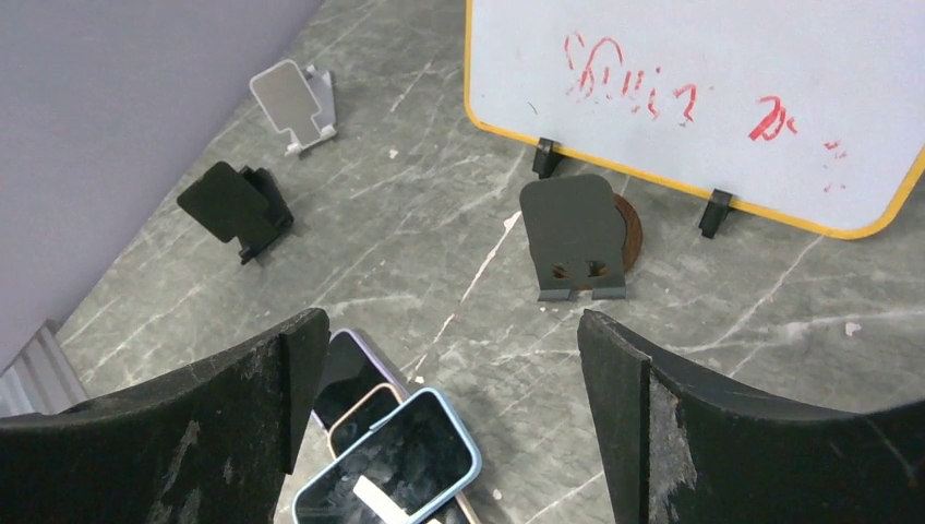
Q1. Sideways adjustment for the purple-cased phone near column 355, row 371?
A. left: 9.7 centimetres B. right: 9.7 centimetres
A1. A

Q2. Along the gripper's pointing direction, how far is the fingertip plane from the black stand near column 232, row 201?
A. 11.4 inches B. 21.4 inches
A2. A

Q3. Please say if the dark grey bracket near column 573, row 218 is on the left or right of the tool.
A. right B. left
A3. A

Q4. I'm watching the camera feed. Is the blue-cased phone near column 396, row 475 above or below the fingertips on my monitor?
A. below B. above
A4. A

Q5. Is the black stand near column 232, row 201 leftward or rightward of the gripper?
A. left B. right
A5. A

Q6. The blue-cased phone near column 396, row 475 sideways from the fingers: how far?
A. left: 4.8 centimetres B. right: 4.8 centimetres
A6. A

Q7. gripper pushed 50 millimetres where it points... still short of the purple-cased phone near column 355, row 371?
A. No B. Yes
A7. B

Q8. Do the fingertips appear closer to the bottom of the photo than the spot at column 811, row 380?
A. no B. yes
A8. A

